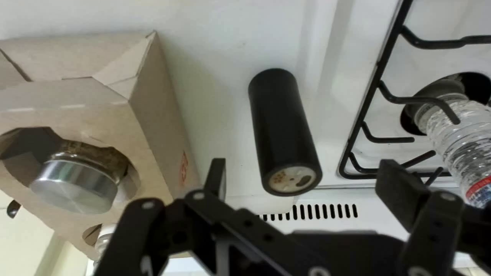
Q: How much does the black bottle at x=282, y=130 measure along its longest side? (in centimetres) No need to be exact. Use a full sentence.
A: Physically, the black bottle at x=282, y=130 is about 10 cm in length.
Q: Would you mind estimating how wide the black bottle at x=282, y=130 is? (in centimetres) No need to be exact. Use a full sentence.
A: The black bottle at x=282, y=130 measures 4 cm across.
